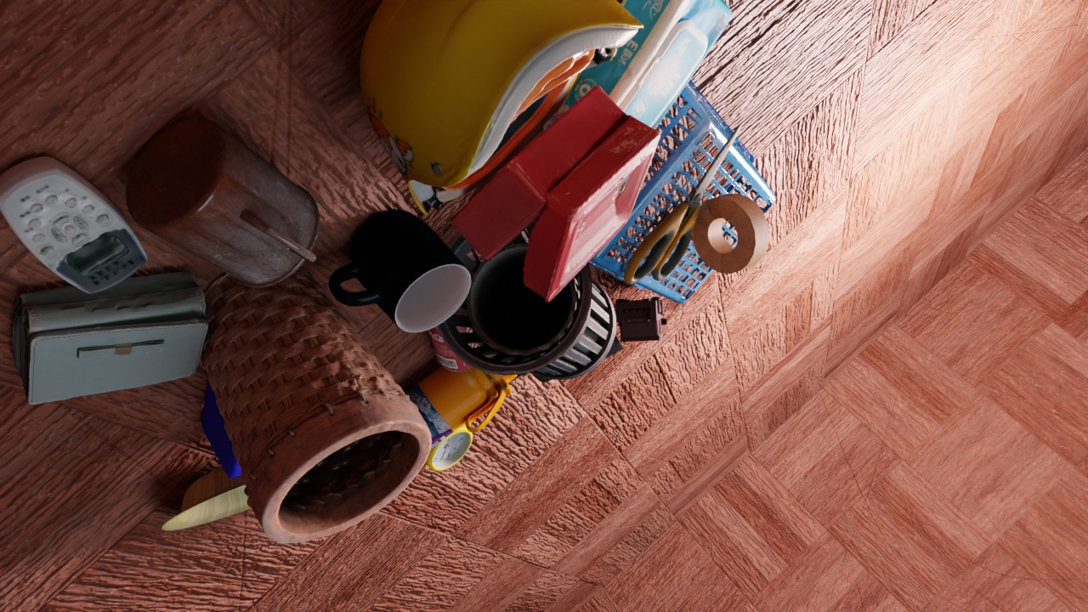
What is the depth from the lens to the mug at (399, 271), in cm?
73.9
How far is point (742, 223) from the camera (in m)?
0.927
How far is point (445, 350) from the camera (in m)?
0.894
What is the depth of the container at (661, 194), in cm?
101.2
